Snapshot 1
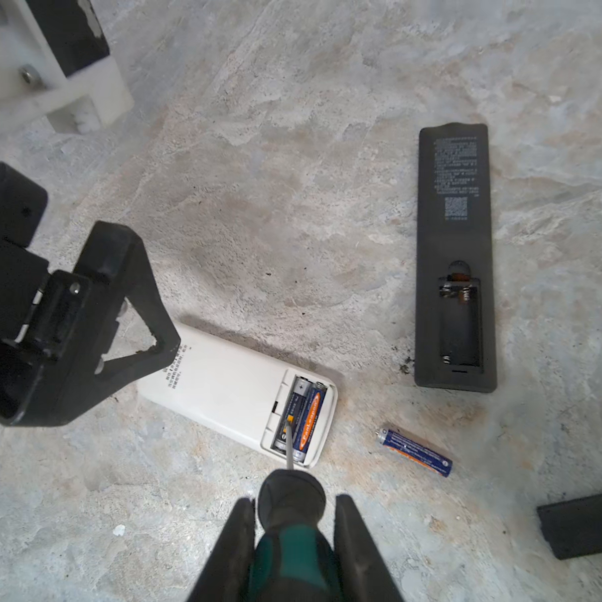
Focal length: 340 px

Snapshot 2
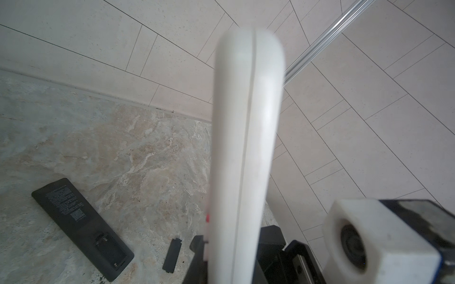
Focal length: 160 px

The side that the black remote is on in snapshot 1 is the right.
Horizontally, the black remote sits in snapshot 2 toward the left.
